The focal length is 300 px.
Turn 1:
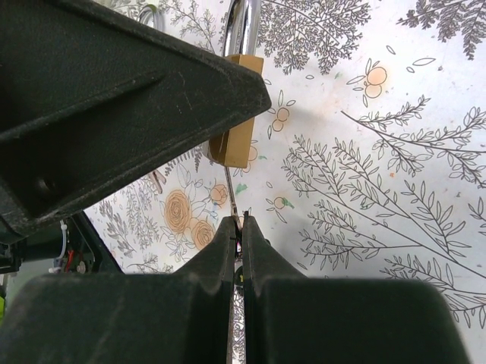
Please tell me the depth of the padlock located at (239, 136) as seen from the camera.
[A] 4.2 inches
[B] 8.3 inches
[A]

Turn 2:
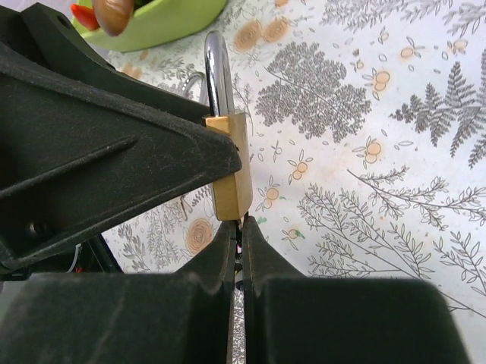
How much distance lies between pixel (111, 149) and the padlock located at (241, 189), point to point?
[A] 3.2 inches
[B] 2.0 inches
[B]

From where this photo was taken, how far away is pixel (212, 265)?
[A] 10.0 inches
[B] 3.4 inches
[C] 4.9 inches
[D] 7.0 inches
[B]

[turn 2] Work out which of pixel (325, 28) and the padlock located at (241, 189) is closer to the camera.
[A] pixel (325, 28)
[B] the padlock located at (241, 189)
[B]

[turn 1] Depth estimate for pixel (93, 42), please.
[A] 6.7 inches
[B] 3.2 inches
[B]

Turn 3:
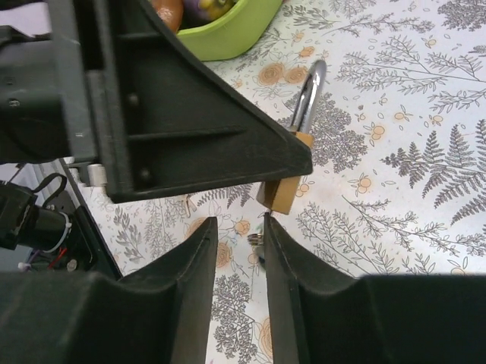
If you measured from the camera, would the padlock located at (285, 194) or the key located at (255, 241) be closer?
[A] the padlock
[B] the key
[A]

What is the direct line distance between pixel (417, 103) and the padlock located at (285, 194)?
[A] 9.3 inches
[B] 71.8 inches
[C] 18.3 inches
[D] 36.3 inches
[A]

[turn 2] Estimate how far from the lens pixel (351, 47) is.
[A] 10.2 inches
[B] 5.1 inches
[A]

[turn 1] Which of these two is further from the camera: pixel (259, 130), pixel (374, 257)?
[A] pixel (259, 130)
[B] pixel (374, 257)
[A]

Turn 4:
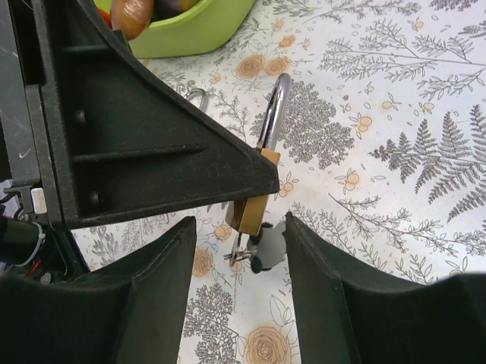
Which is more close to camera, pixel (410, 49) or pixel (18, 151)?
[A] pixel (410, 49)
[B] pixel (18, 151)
[B]

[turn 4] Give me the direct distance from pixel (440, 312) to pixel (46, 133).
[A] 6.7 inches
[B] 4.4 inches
[B]

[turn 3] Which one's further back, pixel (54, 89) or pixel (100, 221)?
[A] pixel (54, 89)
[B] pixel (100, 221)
[B]

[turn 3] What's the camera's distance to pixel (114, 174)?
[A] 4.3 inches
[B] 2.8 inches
[A]

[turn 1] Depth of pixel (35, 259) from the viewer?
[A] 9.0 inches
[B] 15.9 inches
[B]

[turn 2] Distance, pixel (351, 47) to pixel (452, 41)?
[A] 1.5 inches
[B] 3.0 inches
[B]

